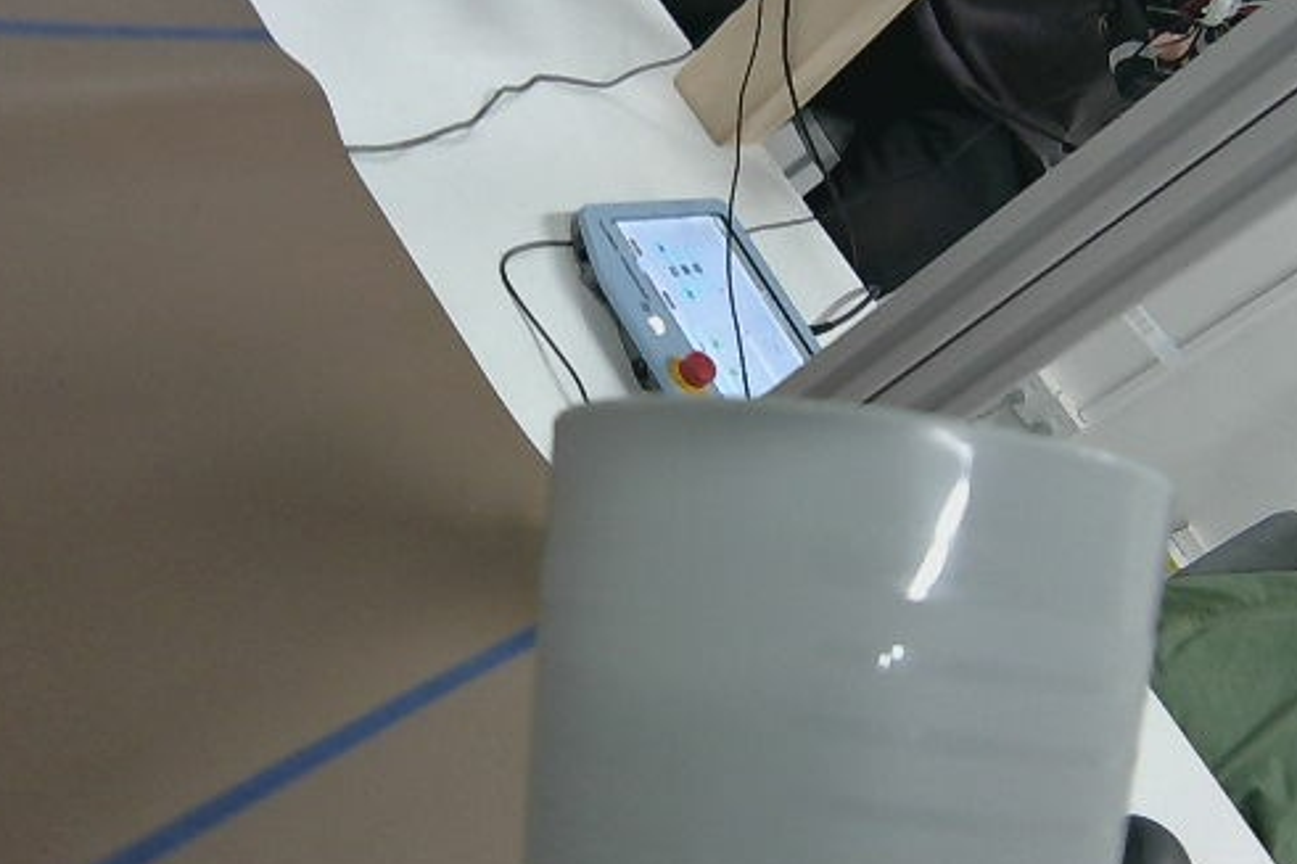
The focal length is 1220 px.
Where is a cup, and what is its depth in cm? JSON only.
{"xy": [843, 669], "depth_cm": 10.7}
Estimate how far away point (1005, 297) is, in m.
0.489
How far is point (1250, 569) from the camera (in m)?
1.557
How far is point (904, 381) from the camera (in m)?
0.520
